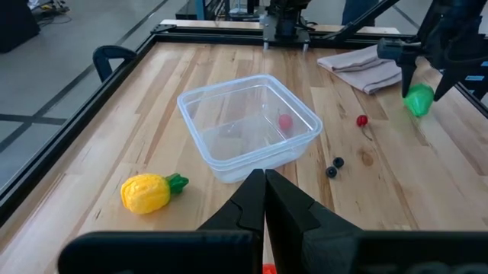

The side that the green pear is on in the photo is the right.
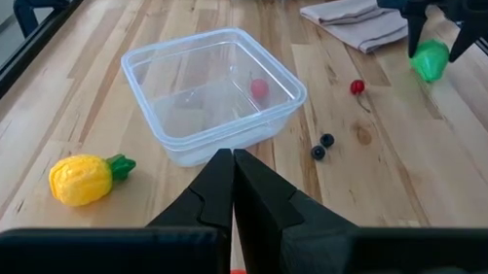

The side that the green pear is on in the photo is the right.
